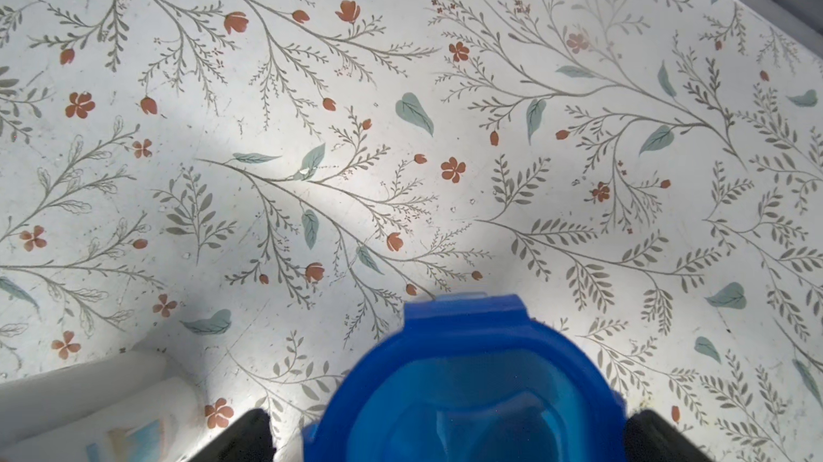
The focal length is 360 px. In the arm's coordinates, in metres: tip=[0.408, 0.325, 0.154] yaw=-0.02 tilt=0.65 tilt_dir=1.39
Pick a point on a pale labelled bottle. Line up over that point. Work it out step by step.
Pale labelled bottle: at (92, 458)
Where the gripper would land: (456, 431)
Offset right in the picture ≈ -0.130 m
Offset up in the picture ≈ -0.027 m
Picture right, in the arm's axes = (cos(yaw), sin(yaw)) = (cos(-0.02), sin(-0.02)) = (1.000, -0.020)
Picture up, in the arm's axes = (-sin(yaw), cos(yaw)) = (0.020, 1.000)
Move = offset right × picture right + offset up × picture up = -0.130 × (1.000, -0.020) + (-0.027) × (0.020, 1.000) = (-0.131, -0.024) m
Goal = tip + move = (0.408, 0.325) + (-0.131, -0.024) = (0.277, 0.301) m
Length of the move = √((-0.131)² + (-0.024)²) = 0.133 m
Lined up already (within 0.02 m)? 0.133 ≥ 0.02, so no
